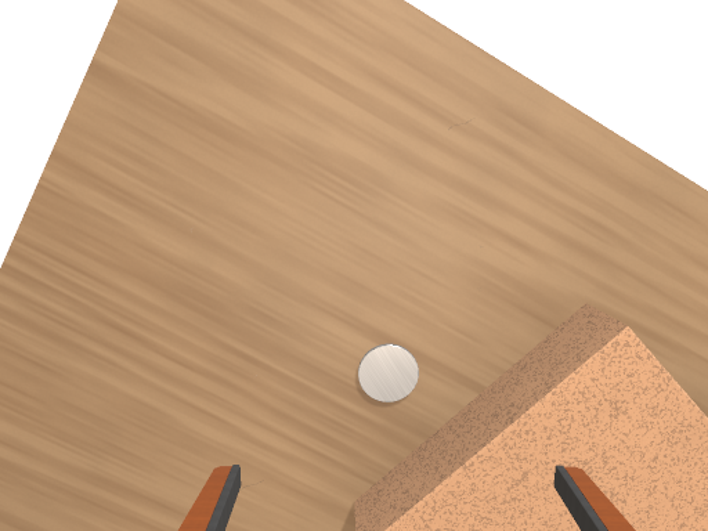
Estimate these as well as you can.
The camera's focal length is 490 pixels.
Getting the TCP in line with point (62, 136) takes 10.9 cm to the left and 8.0 cm up.
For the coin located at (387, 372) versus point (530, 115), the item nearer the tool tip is the coin located at (387, 372).
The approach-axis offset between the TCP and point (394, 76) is 7.3 cm.
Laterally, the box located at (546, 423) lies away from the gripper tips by 5.3 cm to the right.
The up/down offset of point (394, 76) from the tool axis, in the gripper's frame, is 10.0 cm up.
